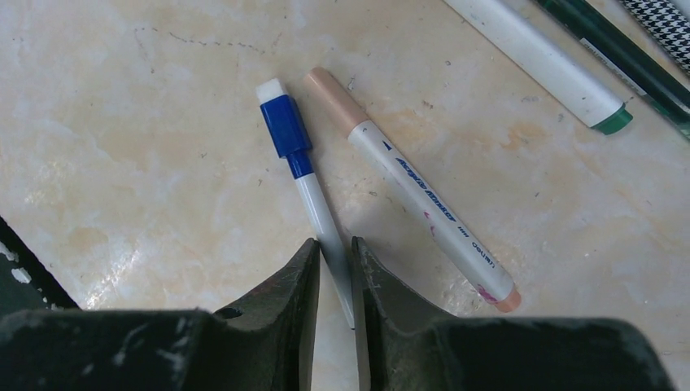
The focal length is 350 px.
The distance between the lens and pixel (437, 219) is 14.2 centimetres.
From the lens, pixel (88, 191) is about 17.7 centimetres away.
Seen from the camera, pixel (413, 252) lies at a depth of 14.7 centimetres.
Pixel (583, 135) sits 13.3 centimetres from the camera.
The actual distance between pixel (670, 301) and pixel (413, 252) is close to 9.6 centimetres.
The straight-line distance between pixel (88, 191) and pixel (485, 216) is 19.1 centimetres.
The distance from the camera to pixel (573, 38) comes out to 13.1 centimetres.
